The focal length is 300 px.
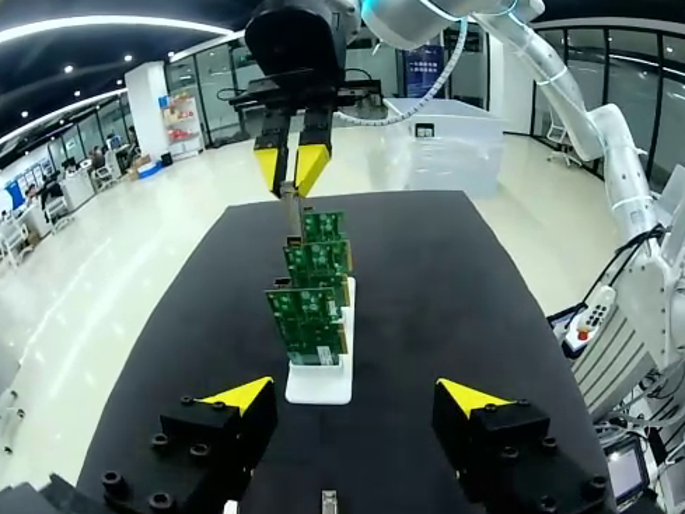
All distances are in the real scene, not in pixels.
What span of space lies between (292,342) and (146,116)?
21.207ft

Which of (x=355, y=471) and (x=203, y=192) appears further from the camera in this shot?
(x=203, y=192)

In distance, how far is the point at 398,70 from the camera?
4248 mm

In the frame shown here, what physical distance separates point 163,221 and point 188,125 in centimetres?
326.9

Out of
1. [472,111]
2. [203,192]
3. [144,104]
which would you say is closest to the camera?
[472,111]

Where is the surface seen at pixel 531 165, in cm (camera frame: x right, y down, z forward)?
(257.5, -130.8, 333.2)

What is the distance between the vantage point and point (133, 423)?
0.936 feet

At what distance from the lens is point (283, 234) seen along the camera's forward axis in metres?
0.661

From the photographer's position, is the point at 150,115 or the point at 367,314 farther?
the point at 150,115

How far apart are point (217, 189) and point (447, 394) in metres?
3.735

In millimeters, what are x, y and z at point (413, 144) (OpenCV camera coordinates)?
(548, -889, 2160)

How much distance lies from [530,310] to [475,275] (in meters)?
0.118

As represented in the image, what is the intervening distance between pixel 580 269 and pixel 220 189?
12.248ft

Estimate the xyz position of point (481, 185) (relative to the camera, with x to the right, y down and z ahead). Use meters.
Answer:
(1.197, -0.641, 2.324)

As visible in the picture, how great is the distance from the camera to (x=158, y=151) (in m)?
4.916

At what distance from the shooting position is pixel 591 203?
94.34 inches

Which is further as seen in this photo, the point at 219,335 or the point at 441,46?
the point at 441,46

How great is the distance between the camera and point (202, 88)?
4.806 metres

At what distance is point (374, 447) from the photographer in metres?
0.265

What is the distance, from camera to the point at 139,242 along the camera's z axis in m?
2.549

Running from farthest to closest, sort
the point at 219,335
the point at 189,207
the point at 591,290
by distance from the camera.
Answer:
1. the point at 189,207
2. the point at 591,290
3. the point at 219,335

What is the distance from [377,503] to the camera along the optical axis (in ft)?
0.690

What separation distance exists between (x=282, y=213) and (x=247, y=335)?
0.409 m
